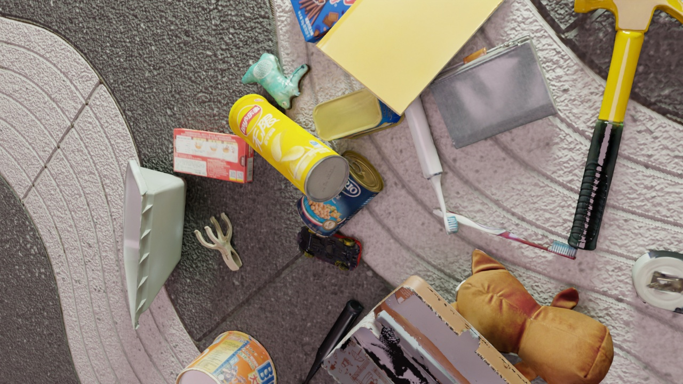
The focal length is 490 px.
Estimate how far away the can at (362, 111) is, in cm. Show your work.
Edge pixels: (316, 131), (391, 109)
Real size ≈ 10.6 cm
Size in the image = √((391 − 316)² + (131 − 109)²) = 78 px
Distance from the camera = focal length × real size ÷ size in the image = 490 × 10.6 ÷ 78 = 66.6 cm
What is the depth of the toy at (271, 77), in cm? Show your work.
Edge pixels: (251, 65), (299, 94)
Real size ≈ 8.5 cm
Size in the image = √((299 − 251)² + (94 − 65)²) = 56 px
Distance from the camera = focal length × real size ÷ size in the image = 490 × 8.5 ÷ 56 = 74.4 cm
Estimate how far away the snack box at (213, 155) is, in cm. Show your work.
Edge pixels: (173, 150), (253, 161)
Real size ≈ 13.6 cm
Size in the image = √((253 − 173)² + (161 − 150)²) = 81 px
Distance from the camera = focal length × real size ÷ size in the image = 490 × 13.6 ÷ 81 = 82.3 cm
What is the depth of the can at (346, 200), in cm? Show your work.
Edge pixels: (306, 226), (371, 164)
Real size ≈ 13.0 cm
Size in the image = √((371 − 306)² + (226 − 164)²) = 90 px
Distance from the camera = focal length × real size ÷ size in the image = 490 × 13.0 ÷ 90 = 70.8 cm
